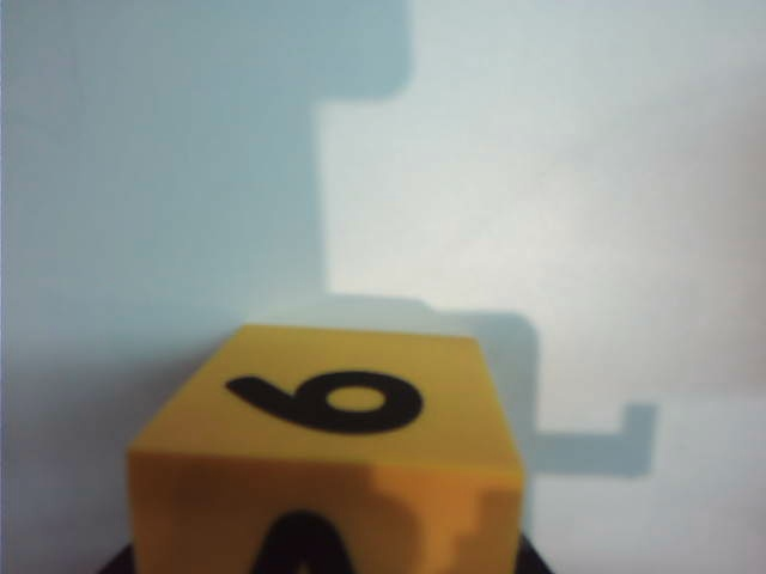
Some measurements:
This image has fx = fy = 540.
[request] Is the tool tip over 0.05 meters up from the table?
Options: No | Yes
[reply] No
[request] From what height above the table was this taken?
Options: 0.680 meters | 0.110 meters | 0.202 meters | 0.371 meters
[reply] 0.110 meters
